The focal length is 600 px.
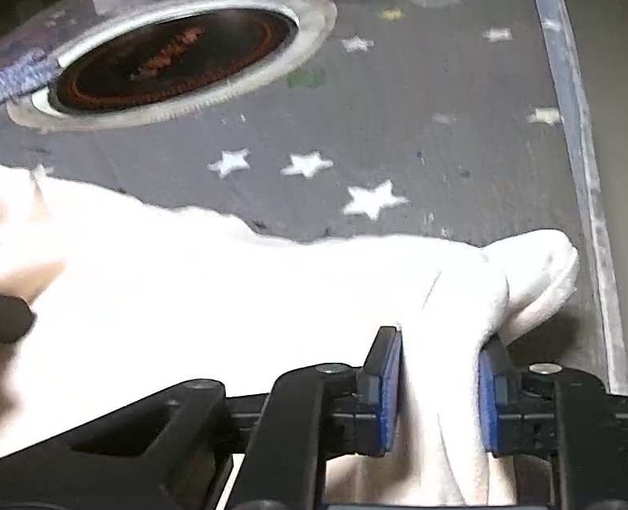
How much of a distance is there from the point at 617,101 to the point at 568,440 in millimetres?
1856

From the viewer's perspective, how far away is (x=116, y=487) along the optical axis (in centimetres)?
6.4

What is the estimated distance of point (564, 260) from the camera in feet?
0.543

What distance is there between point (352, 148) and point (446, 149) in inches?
2.11

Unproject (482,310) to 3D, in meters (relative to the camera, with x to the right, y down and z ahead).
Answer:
(0.040, 0.014, 0.141)

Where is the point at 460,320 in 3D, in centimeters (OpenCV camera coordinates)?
(3.4, 1.6, 13.9)

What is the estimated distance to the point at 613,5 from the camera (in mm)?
2267

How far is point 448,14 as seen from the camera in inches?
19.26

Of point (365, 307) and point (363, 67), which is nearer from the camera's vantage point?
point (365, 307)

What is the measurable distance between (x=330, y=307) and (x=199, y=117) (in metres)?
0.255

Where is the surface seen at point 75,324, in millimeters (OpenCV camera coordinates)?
(-95, 28, 222)

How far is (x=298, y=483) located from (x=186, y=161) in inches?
11.99

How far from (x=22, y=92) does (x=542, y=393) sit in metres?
0.538

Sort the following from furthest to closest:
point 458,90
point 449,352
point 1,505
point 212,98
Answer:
point 212,98, point 458,90, point 449,352, point 1,505

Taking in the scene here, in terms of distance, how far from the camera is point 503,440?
94 mm

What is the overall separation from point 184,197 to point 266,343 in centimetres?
16.1

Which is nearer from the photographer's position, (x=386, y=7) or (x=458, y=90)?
(x=458, y=90)

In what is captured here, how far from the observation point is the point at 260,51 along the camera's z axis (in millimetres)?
483

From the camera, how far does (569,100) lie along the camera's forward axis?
13.59 inches

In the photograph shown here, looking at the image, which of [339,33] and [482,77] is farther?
[339,33]

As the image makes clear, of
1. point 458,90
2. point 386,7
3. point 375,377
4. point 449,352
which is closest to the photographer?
point 375,377

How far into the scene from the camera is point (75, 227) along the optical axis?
0.244 meters

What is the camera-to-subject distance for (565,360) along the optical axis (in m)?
0.202
